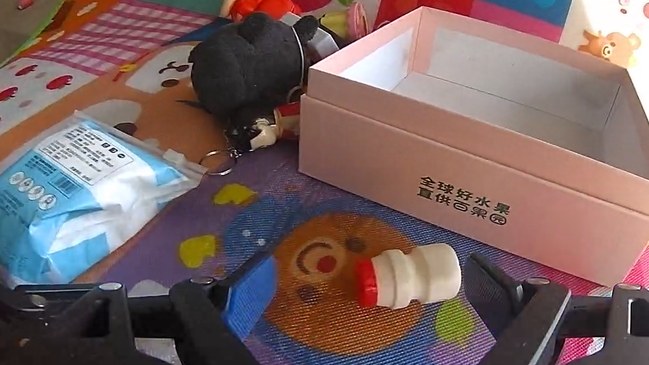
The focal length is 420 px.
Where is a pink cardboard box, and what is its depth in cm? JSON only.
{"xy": [504, 137], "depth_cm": 18.4}
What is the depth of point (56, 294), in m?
0.117
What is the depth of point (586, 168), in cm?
17.3
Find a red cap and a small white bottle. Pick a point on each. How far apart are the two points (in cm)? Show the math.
Red cap: at (367, 286), depth: about 16.9 cm
Small white bottle: at (395, 278), depth: about 16.8 cm
Offset in the image plane: about 1.2 cm
Depth offset = 16.9 - 16.8 = 0.1 cm
Straight-line distance = sqrt(offset in the image plane^2 + depth offset^2) = sqrt(1.2^2 + 0.1^2) = 1.2 cm
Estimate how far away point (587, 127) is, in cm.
34.4
